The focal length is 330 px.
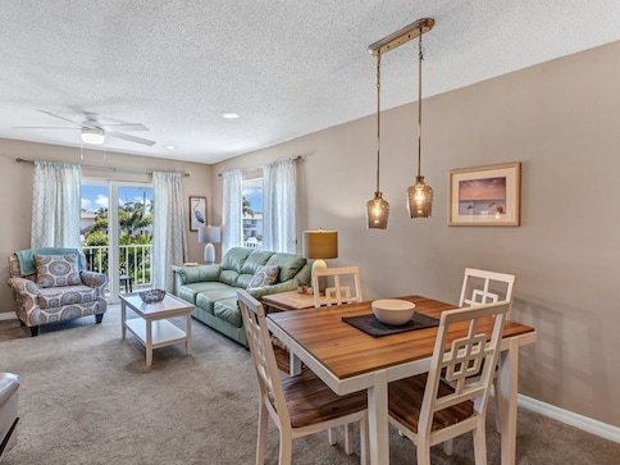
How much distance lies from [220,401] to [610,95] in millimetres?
3392

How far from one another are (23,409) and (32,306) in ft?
6.20

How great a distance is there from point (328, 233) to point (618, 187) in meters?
2.19

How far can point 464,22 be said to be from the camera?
187 cm

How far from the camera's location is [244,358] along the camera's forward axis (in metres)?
3.37

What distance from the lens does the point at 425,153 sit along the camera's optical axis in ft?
9.87

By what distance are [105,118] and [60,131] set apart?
3.56 feet

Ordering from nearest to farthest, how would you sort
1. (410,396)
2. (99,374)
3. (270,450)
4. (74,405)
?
1. (410,396)
2. (270,450)
3. (74,405)
4. (99,374)

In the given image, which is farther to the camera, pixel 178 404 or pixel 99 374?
pixel 99 374

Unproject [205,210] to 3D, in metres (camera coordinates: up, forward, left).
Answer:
(0.42, 6.50, 2.03)

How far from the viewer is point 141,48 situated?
2.19 meters

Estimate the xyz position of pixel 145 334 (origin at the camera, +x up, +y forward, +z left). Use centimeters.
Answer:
(-105, 343, 168)

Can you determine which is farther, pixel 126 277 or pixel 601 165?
pixel 126 277

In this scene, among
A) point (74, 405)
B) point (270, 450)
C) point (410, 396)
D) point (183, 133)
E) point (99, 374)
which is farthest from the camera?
point (183, 133)

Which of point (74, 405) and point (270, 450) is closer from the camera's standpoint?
point (270, 450)

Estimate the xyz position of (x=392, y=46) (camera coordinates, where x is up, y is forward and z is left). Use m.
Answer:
(1.17, 2.09, -0.52)

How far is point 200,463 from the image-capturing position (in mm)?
1910

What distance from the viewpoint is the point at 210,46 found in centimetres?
216

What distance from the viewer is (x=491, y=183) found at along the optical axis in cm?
257

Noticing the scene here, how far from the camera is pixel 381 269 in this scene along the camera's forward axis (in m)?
3.50

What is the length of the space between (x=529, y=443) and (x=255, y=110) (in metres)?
3.50

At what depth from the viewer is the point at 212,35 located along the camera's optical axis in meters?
2.03

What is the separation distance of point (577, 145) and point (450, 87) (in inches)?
41.8
